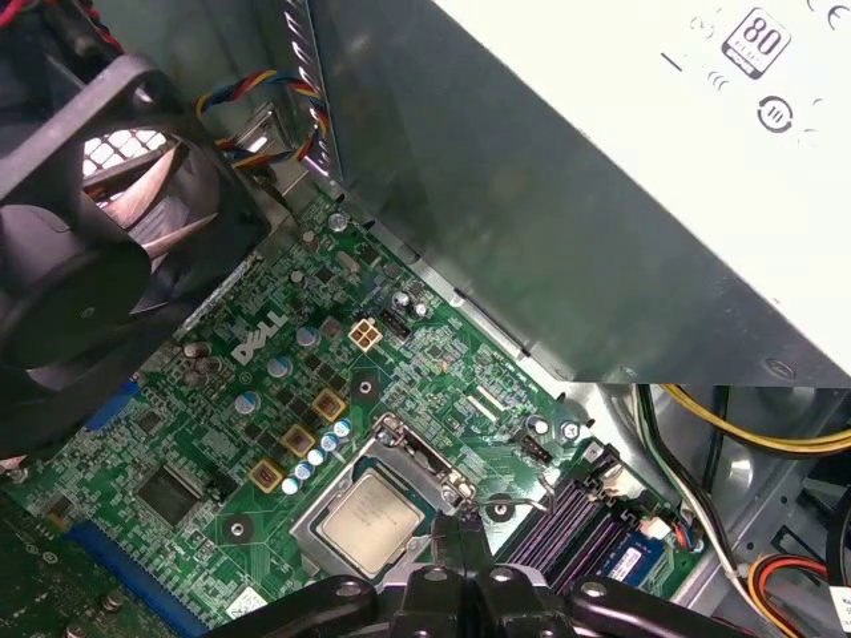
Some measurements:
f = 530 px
[request] Would you mind estimating how wide the cpu is?
[reply] Roughly 0.031 m
[request] What's the spatial distance between the cpu at (x=375, y=521) and the green motherboard at (x=213, y=440)?
[reply] Roughly 0.073 m
